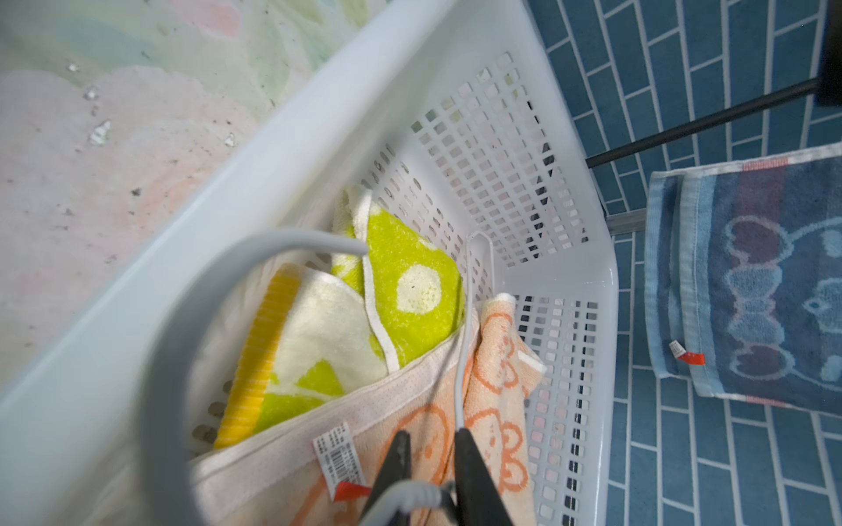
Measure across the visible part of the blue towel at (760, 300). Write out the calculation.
Real size ≈ 22.5 cm
Endpoints: (760, 159), (760, 402)
Apparent size = 402 − 159 = 243 px
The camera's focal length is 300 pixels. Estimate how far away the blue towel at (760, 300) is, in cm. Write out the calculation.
Depth = focal length × real size / apparent size = 300 × 22.5 / 243 = 27.8 cm
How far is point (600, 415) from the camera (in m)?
0.219
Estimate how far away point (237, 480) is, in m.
0.114
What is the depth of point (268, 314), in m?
0.142
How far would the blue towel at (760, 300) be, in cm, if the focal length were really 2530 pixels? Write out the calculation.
Depth = focal length × real size / apparent size = 2530 × 22.5 / 243 = 234.3 cm
